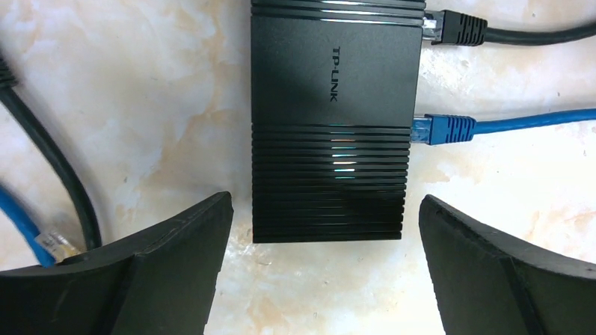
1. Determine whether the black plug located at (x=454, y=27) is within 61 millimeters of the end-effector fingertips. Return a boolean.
False
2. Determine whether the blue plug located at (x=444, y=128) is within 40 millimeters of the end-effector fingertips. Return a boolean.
False
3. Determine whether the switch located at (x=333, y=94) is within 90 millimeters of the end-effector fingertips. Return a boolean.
True
